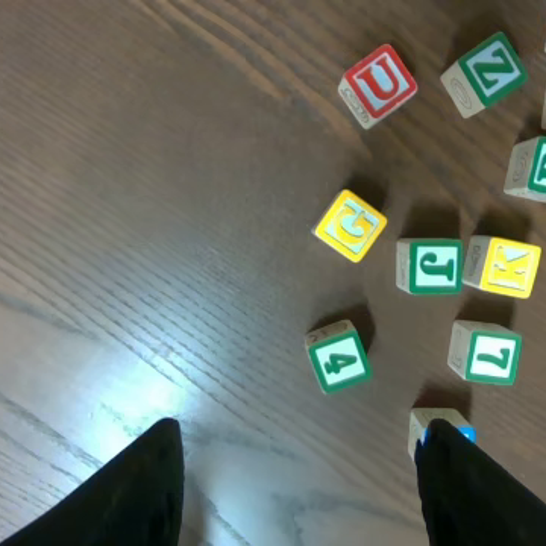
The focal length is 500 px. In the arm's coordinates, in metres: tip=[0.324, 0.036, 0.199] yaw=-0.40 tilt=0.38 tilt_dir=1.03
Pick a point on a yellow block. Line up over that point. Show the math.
Yellow block: at (349, 228)
Where the gripper would land: (276, 301)
Offset right in the picture: about 0.039 m
Offset up in the picture: about 0.045 m
Picture right, in the arm's axes = (cos(yaw), sin(yaw)) = (cos(-0.40), sin(-0.40)) = (0.921, -0.389)
Picture up, in the arm's axes = (-sin(yaw), cos(yaw)) = (0.389, 0.921)
Move = offset right * picture right + offset up * picture up = 0.039 * (0.921, -0.389) + 0.045 * (0.389, 0.921) = (0.053, 0.026) m
New position = tip + move = (0.324, 0.036) + (0.053, 0.026) = (0.377, 0.062) m
Distance to move = sqrt(0.053^2 + 0.026^2) = 0.059 m
Already lined up (within 0.02 m)? 0.059 >= 0.02, so no
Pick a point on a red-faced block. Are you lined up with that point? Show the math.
Red-faced block: at (376, 85)
Where the gripper would land: (276, 301)
Offset right in the picture: about 0.051 m
Offset up in the picture: about 0.120 m
Picture right, in the arm's axes = (cos(yaw), sin(yaw)) = (cos(-0.40), sin(-0.40)) = (0.921, -0.389)
Picture up, in the arm's axes = (-sin(yaw), cos(yaw)) = (0.389, 0.921)
Move = offset right * picture right + offset up * picture up = 0.051 * (0.921, -0.389) + 0.120 * (0.389, 0.921) = (0.094, 0.091) m
New position = tip + move = (0.324, 0.036) + (0.094, 0.091) = (0.418, 0.127) m
Distance to move = sqrt(0.094^2 + 0.091^2) = 0.131 m
Lined up (within 0.02 m)? 0.131 >= 0.02, so no
